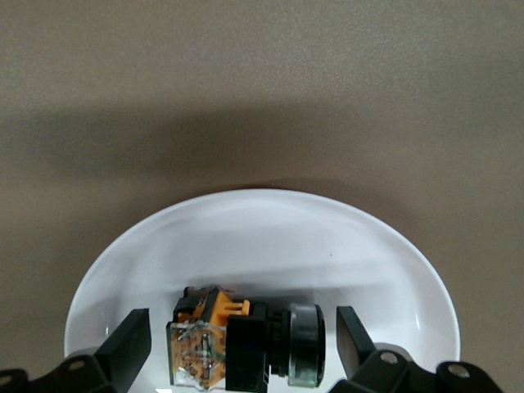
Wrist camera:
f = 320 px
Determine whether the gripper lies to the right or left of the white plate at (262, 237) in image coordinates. left
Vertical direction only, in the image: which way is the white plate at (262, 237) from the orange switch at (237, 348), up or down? up
